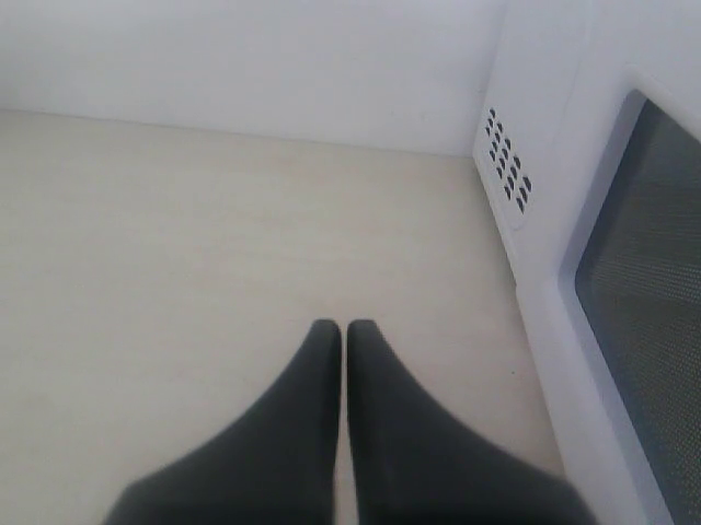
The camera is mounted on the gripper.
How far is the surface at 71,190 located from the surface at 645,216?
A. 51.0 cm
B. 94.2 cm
A
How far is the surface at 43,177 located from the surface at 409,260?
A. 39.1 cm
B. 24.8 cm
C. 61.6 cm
A
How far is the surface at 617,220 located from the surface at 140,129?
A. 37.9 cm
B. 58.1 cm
B
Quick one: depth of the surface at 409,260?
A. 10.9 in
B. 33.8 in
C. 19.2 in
C
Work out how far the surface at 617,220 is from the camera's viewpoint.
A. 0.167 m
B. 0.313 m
B
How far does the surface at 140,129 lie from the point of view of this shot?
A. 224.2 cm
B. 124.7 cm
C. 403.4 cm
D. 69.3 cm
D
